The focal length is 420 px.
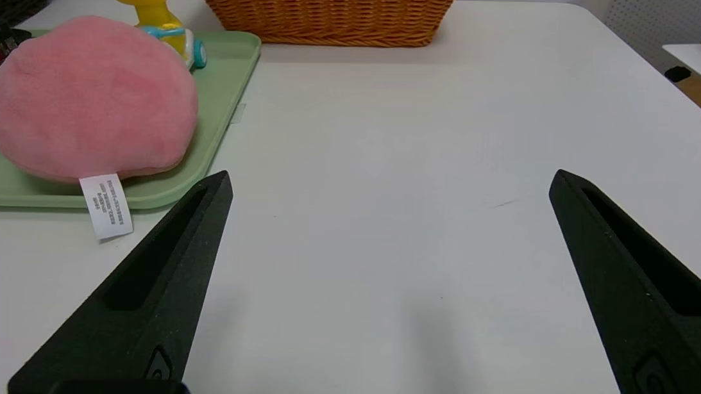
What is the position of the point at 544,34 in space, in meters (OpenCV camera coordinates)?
(0.225, -0.189, 0.485)

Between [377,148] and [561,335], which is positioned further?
[377,148]

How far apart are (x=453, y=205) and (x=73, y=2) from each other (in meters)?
0.590

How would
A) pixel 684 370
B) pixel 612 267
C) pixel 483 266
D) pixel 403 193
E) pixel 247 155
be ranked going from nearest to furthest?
pixel 684 370 < pixel 612 267 < pixel 483 266 < pixel 403 193 < pixel 247 155

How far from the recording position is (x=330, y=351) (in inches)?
7.37

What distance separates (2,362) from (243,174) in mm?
158

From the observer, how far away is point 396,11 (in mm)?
411

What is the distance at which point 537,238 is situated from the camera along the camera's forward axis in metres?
0.241

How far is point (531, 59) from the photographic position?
0.434 meters

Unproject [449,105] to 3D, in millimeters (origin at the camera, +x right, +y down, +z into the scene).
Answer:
(86, -79, 360)

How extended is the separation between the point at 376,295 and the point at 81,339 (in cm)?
15.4

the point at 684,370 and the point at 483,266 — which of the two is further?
the point at 483,266

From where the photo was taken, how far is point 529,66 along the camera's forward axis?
42.1 centimetres

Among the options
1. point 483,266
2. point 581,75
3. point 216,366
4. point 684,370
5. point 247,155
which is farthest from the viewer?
point 581,75

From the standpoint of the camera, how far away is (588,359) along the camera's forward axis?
0.184 meters

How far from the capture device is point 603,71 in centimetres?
41.3

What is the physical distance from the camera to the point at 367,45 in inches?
17.73

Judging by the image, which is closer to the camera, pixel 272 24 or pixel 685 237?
pixel 685 237

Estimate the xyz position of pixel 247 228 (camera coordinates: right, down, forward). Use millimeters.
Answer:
(-61, 19, 247)

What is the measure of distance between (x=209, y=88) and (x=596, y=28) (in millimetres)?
451

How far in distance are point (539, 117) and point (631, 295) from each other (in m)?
0.291

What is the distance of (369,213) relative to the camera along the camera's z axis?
25.6 cm

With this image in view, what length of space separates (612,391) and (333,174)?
192 mm
